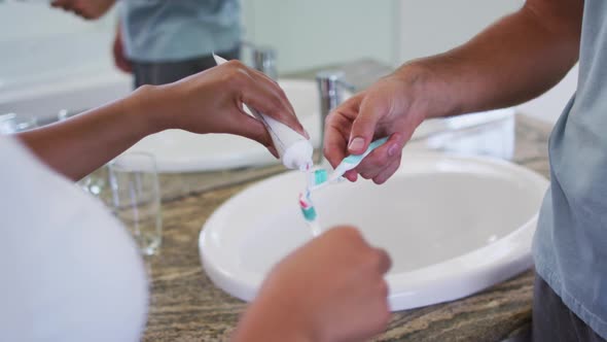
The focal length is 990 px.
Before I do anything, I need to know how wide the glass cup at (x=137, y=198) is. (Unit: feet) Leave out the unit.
0.2
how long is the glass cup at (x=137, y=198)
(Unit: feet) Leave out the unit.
0.5
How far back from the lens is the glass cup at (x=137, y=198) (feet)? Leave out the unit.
4.4
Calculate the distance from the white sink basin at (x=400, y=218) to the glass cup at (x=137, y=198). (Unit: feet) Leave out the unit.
1.2
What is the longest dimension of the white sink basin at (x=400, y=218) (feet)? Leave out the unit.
1.5
